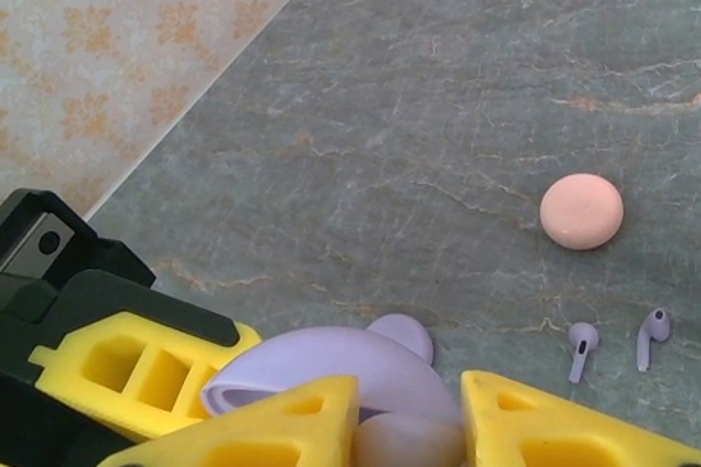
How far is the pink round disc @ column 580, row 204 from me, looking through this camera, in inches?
Looks like 14.1 in.

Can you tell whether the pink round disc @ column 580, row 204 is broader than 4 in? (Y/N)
N

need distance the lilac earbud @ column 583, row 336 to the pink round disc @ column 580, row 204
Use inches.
~3.1 in

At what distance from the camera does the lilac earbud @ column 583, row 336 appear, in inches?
12.7 in from the camera.

